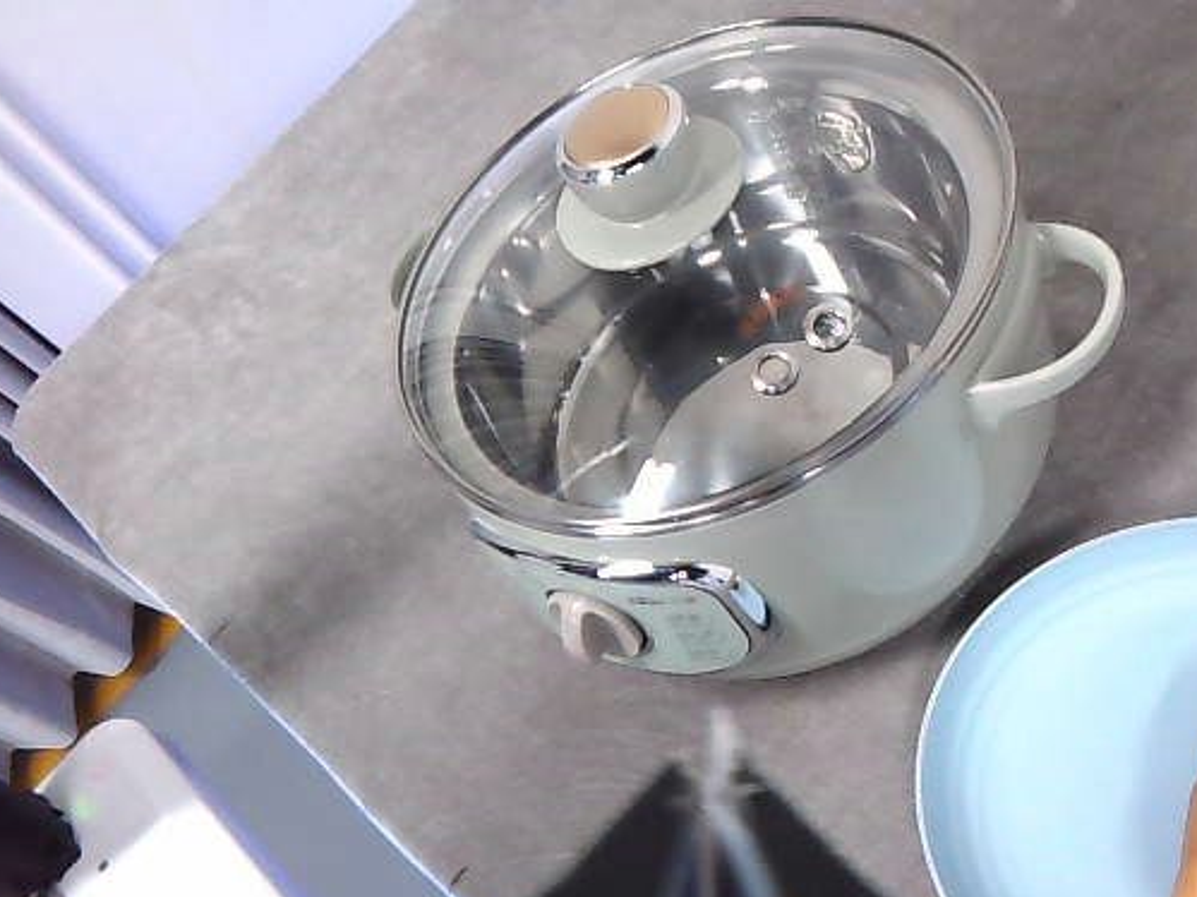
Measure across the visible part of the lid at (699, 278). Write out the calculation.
Physical size ≈ 22.8 cm
Opposite edges: (438, 458), (982, 86)
Size in pixels = √((982 − 438)² + (458 − 86)²) = 659 px
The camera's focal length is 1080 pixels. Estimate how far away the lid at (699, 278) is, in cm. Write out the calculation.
Distance from the camera = focal length × physical size ÷ size in pixels = 1080 × 22.8 ÷ 659 = 37.4 cm
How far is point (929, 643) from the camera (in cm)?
43.6
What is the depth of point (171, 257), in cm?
77.6
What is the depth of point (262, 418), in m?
0.65
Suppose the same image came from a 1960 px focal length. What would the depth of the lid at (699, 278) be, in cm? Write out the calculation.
Distance from the camera = focal length × physical size ÷ size in pixels = 1960 × 22.8 ÷ 659 = 67.8 cm
